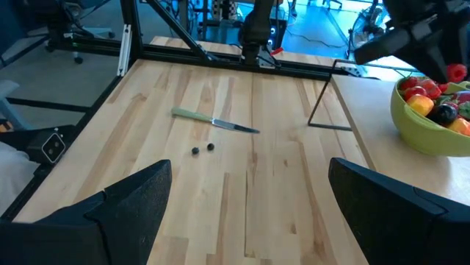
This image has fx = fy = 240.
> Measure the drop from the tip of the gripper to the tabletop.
To bring its tips level with the tabletop, the hand must descend 0.299 m.
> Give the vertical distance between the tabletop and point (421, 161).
Relative to the tabletop, the height of point (421, 161) is 0.148 m.
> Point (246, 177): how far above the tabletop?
Measured up from the tabletop, point (246, 177) is at 0.000 m.
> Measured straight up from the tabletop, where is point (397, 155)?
Point (397, 155) is 0.148 m above the tabletop.
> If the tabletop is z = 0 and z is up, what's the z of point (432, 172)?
Point (432, 172) is 0.148 m above the tabletop.
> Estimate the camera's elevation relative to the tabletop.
The camera is 0.386 m above the tabletop.
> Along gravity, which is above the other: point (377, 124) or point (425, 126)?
The one that's higher is point (425, 126).
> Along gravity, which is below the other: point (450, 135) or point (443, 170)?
Of point (450, 135) and point (443, 170), point (443, 170) is lower.
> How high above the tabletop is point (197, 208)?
Measured up from the tabletop, point (197, 208) is at 0.000 m.
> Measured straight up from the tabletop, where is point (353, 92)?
Measured up from the tabletop, point (353, 92) is at 0.147 m.
